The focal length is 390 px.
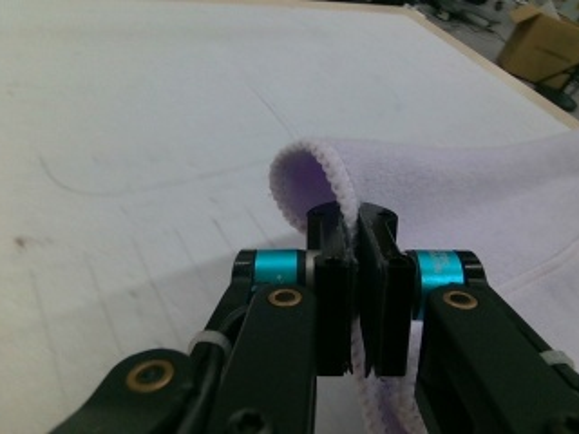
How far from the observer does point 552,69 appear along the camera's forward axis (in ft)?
7.745

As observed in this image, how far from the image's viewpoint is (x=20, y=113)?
0.724 feet

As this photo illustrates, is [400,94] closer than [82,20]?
No

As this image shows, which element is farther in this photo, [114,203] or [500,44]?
[500,44]

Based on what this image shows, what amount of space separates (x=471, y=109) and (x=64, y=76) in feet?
1.117

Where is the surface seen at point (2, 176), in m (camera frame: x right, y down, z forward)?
(-0.133, -0.019, 0.189)

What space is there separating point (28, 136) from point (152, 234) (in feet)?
0.299

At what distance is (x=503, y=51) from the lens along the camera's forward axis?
8.324 ft

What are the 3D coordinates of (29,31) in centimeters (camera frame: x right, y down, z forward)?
(-17.7, -12.7, 27.6)

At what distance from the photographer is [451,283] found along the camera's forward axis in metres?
0.078

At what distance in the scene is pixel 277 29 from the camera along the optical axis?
38.5 cm

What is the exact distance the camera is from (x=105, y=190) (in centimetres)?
19.8

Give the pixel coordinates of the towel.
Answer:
[560,181]

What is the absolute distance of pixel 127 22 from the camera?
320 mm

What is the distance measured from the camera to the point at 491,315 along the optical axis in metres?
0.065

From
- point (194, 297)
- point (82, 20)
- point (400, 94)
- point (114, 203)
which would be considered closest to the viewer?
point (194, 297)

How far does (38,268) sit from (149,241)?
43mm

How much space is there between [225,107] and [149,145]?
66mm
